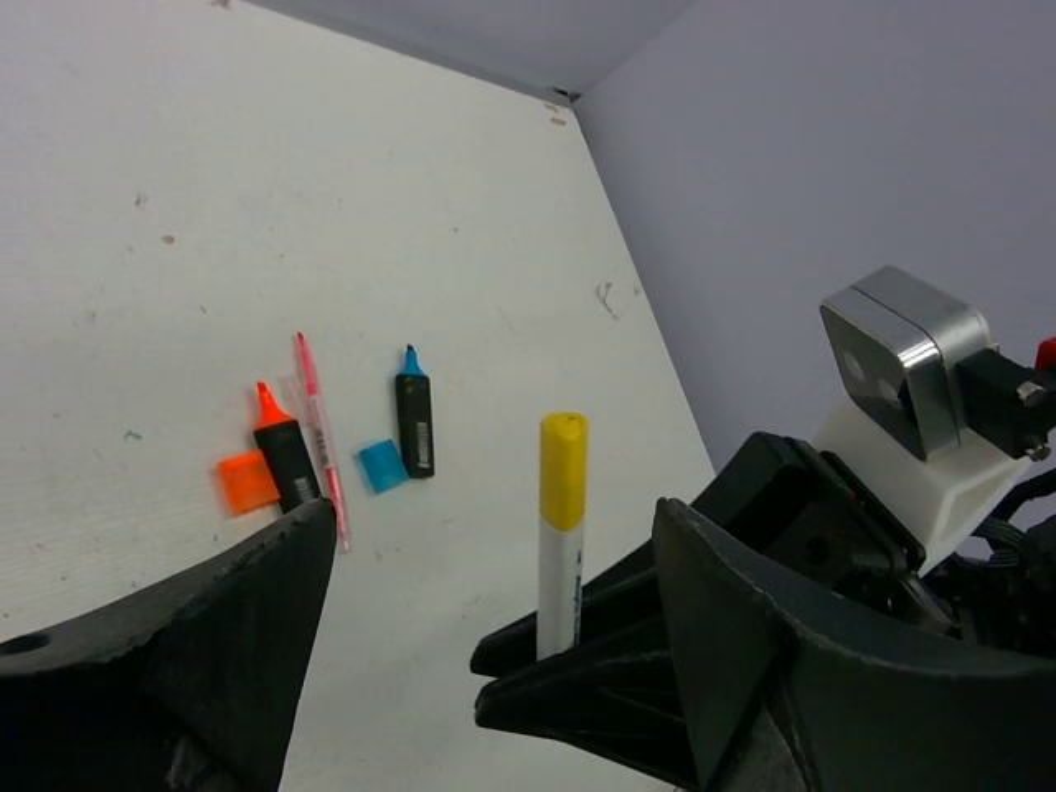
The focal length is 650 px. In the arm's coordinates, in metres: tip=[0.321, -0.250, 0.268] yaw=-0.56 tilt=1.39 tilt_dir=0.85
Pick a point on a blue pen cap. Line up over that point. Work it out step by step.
Blue pen cap: at (383, 466)
Going straight down, the gripper lands at: (169, 631)
Error right in the image ≈ 0.100 m
Error up in the image ≈ 0.113 m
Image right, in the arm's axes = (cos(yaw), sin(yaw)) = (cos(-0.56), sin(-0.56)) = (0.847, -0.531)
Image up, in the arm's axes = (-sin(yaw), cos(yaw)) = (0.531, 0.847)
Move = error right × image right + error up × image up = 0.100 × (0.847, -0.531) + 0.113 × (0.531, 0.847) = (0.145, 0.043) m
Target = tip + move = (0.321, -0.250) + (0.145, 0.043) = (0.466, -0.207) m
Distance to move = √(0.145² + 0.043²) = 0.151 m
Already lined up (within 0.02 m)? 0.151 ≥ 0.02, so no
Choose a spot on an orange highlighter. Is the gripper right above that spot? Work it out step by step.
Orange highlighter: at (276, 433)
Going straight down, the gripper lands at: (169, 631)
Error right in the image ≈ 0.026 m
Error up in the image ≈ 0.112 m
Image right, in the arm's axes = (cos(yaw), sin(yaw)) = (cos(-0.56), sin(-0.56)) = (0.847, -0.531)
Image up, in the arm's axes = (-sin(yaw), cos(yaw)) = (0.531, 0.847)
Move = error right × image right + error up × image up = 0.026 × (0.847, -0.531) + 0.112 × (0.531, 0.847) = (0.081, 0.081) m
Target = tip + move = (0.321, -0.250) + (0.081, 0.081) = (0.402, -0.169) m
Distance to move = √(0.081² + 0.081²) = 0.115 m
Lined up (within 0.02 m)? 0.115 ≥ 0.02, so no
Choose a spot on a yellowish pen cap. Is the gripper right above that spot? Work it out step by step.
Yellowish pen cap: at (563, 461)
Going straight down, the gripper lands at: (169, 631)
Error right in the image ≈ 0.014 m
Error up in the image ≈ 0.013 m
Image right, in the arm's axes = (cos(yaw), sin(yaw)) = (cos(-0.56), sin(-0.56)) = (0.847, -0.531)
Image up, in the arm's axes = (-sin(yaw), cos(yaw)) = (0.531, 0.847)
Move = error right × image right + error up × image up = 0.014 × (0.847, -0.531) + 0.013 × (0.531, 0.847) = (0.019, 0.004) m
Target = tip + move = (0.321, -0.250) + (0.019, 0.004) = (0.340, -0.246) m
Distance to move = √(0.019² + 0.004²) = 0.019 m
Lined up (within 0.02 m)? 0.019 < 0.02, so yes
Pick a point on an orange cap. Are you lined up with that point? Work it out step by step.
Orange cap: at (248, 482)
Going straight down, the gripper lands at: (169, 631)
Error right in the image ≈ 0.018 m
Error up in the image ≈ 0.081 m
Image right, in the arm's axes = (cos(yaw), sin(yaw)) = (cos(-0.56), sin(-0.56)) = (0.847, -0.531)
Image up, in the arm's axes = (-sin(yaw), cos(yaw)) = (0.531, 0.847)
Move = error right × image right + error up × image up = 0.018 × (0.847, -0.531) + 0.081 × (0.531, 0.847) = (0.058, 0.059) m
Target = tip + move = (0.321, -0.250) + (0.058, 0.059) = (0.379, -0.191) m
Distance to move = √(0.058² + 0.059²) = 0.083 m
Lined up (within 0.02 m)? 0.083 ≥ 0.02, so no
